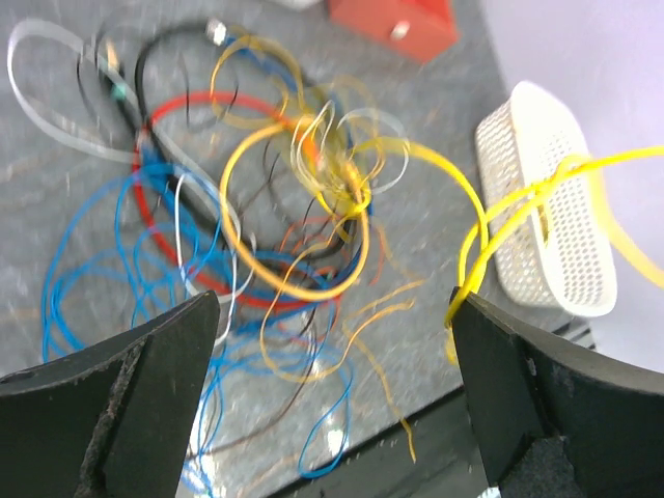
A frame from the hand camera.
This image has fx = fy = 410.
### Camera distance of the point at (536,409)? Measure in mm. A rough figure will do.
85 millimetres

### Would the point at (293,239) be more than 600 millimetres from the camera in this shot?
no

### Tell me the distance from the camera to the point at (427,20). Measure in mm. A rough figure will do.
523 millimetres

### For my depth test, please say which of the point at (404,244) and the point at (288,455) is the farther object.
the point at (404,244)

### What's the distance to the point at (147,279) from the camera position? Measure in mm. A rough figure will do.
310 millimetres

